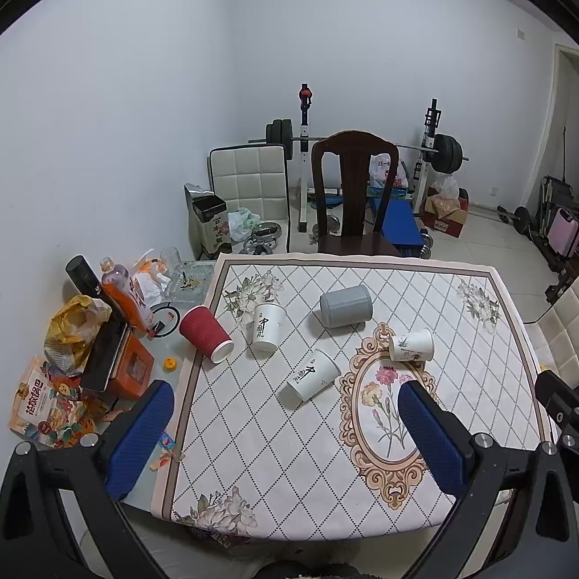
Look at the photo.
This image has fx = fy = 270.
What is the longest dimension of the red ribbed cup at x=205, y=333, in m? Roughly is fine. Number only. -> 0.12
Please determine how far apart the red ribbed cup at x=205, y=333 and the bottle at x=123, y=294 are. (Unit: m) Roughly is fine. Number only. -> 0.21
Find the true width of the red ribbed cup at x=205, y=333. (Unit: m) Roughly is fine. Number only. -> 0.07
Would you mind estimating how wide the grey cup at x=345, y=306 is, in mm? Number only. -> 78
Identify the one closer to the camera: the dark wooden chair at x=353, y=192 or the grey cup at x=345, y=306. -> grey cup
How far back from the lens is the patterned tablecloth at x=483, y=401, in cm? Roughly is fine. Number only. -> 45
